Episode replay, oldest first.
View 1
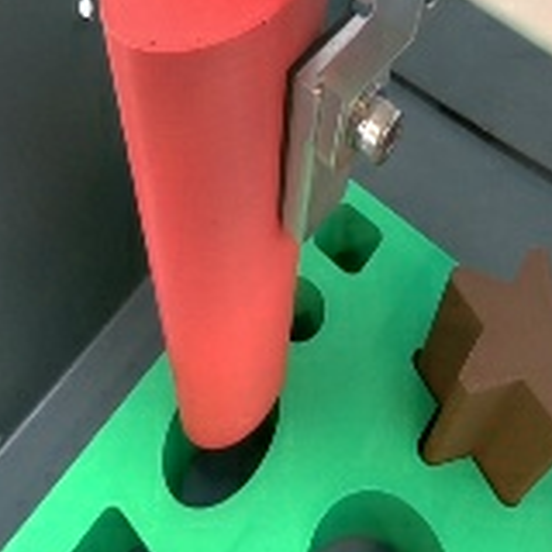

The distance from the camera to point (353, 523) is 23 cm.
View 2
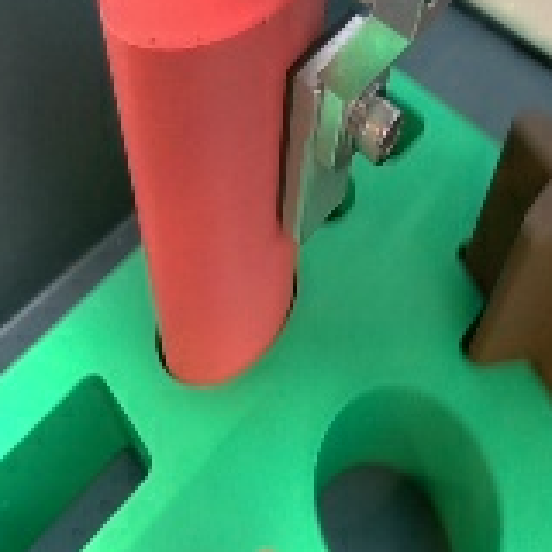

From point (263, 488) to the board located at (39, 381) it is 8 cm.
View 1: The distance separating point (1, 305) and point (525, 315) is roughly 22 cm.
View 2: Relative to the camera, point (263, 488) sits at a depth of 16 cm.
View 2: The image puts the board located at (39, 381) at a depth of 18 cm.
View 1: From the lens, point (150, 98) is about 10 cm away.
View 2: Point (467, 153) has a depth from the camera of 22 cm.
